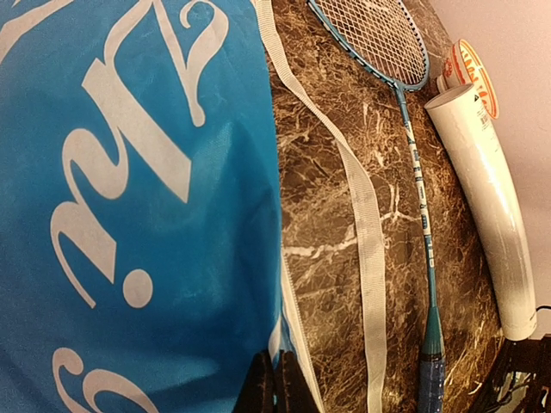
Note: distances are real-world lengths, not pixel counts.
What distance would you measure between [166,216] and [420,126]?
0.900ft

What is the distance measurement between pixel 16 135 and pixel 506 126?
712mm

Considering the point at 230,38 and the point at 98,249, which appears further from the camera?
the point at 230,38

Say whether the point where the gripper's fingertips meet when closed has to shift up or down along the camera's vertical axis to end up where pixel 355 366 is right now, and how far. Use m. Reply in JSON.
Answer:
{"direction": "down", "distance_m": 0.063}

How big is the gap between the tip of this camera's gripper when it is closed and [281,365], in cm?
1.3

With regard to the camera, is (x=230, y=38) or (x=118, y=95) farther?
(x=230, y=38)

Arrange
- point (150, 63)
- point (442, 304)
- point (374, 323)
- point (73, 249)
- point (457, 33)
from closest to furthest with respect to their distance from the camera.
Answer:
1. point (73, 249)
2. point (150, 63)
3. point (374, 323)
4. point (442, 304)
5. point (457, 33)

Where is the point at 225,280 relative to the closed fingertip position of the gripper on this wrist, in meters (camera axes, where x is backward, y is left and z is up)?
(-0.042, 0.022, 0.020)

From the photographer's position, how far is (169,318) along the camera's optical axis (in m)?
0.118

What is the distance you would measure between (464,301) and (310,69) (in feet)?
1.007

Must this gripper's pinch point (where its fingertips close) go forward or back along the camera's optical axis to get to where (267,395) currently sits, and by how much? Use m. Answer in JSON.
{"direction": "back", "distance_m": 0.024}

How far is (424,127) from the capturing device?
285mm

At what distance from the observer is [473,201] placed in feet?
0.957

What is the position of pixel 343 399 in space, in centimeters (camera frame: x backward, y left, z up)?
(-18.0, -5.6, -14.1)

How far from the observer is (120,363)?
103 mm

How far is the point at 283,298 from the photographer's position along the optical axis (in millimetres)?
168

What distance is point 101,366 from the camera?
97mm

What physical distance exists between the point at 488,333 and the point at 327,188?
0.373 metres

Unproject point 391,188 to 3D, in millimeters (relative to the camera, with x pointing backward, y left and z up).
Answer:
(-235, -104, 16)

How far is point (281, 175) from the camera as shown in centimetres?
18.1

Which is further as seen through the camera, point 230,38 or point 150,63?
point 230,38

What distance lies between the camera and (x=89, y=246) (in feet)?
0.341

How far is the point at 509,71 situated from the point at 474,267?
42.4 cm

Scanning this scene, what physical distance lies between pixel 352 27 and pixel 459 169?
196mm

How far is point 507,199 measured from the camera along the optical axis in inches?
10.52

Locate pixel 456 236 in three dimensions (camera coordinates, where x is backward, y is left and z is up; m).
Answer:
(-0.289, -0.215, -0.033)

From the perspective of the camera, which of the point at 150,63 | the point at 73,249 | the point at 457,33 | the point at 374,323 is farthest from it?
the point at 457,33
